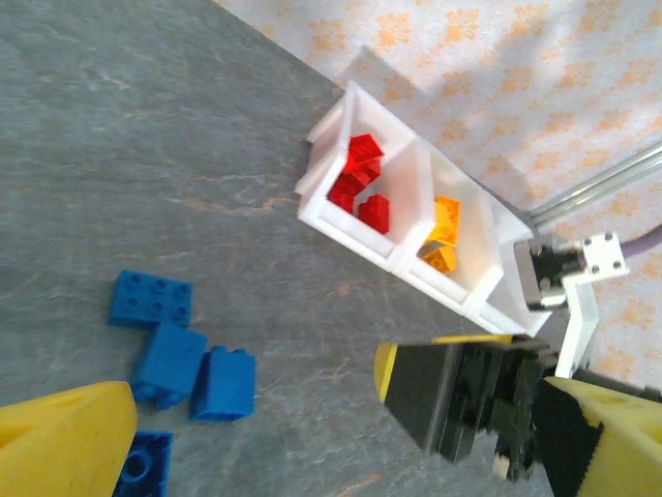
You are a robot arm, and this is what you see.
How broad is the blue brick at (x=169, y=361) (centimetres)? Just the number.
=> 3.5
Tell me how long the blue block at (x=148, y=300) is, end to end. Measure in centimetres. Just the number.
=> 4.8
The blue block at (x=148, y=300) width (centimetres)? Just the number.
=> 3.4
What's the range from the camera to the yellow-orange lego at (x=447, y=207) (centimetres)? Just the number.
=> 51.9
